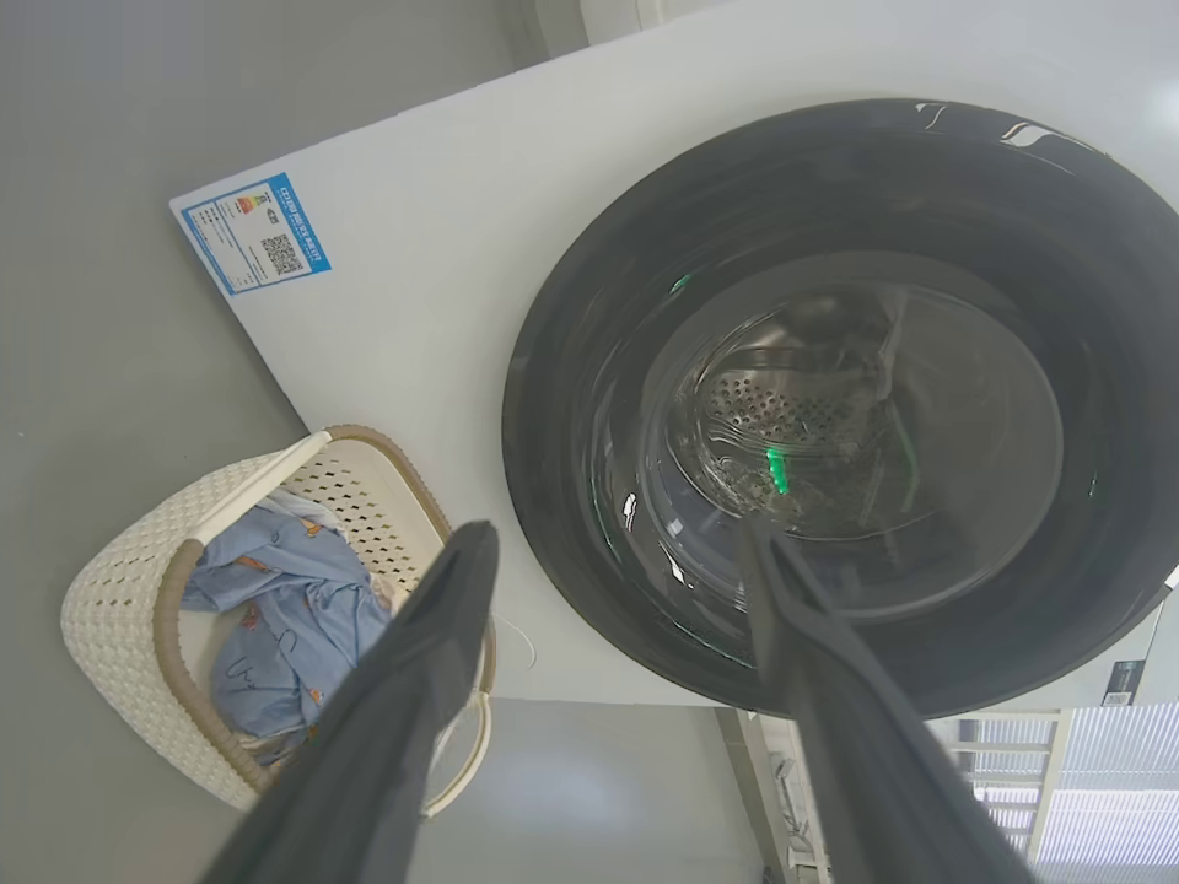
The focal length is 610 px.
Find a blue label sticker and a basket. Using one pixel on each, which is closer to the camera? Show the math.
Blue label sticker: pixel (259, 243), depth ~ 41.7 cm
Basket: pixel (145, 642), depth ~ 29.8 cm
Comparison: 29.8 < 41.7
Closer to the camera: basket
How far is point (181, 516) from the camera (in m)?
0.357
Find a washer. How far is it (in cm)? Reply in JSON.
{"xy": [816, 255], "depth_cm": 34.8}
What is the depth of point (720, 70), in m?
0.315
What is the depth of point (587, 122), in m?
0.337
